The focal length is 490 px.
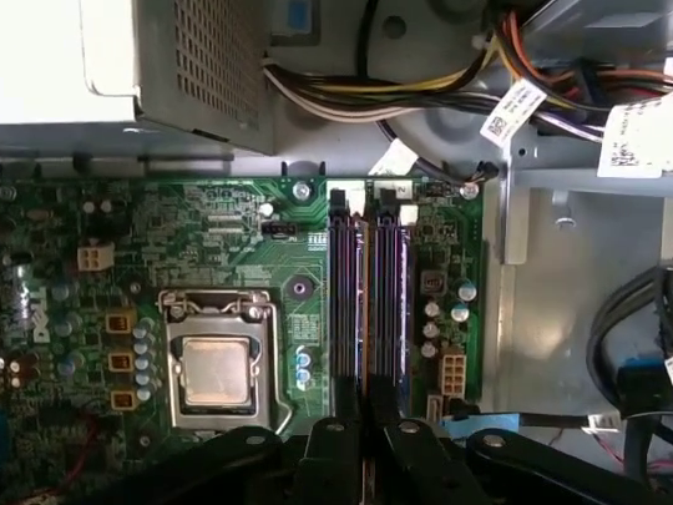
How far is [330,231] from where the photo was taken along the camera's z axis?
8.30 inches

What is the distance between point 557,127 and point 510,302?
0.276 feet

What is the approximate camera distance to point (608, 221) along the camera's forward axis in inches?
9.15

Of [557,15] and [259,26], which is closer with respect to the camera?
[557,15]

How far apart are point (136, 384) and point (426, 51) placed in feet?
0.653

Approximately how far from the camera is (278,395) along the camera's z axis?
0.227 metres

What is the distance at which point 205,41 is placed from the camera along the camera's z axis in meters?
0.107

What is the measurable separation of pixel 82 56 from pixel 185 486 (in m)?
0.073

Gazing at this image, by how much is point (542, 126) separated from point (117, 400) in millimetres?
222

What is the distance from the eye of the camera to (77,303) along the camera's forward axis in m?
0.222

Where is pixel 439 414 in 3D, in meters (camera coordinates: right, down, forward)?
(0.045, 0.071, 0.219)

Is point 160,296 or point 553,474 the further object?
point 160,296

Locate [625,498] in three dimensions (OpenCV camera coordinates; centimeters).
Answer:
(4.9, 4.2, 8.6)

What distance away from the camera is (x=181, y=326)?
219mm

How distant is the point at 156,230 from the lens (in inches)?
8.55

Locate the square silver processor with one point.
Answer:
(217,375)

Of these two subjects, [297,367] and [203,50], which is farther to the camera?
[297,367]

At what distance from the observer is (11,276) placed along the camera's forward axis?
22.1 centimetres
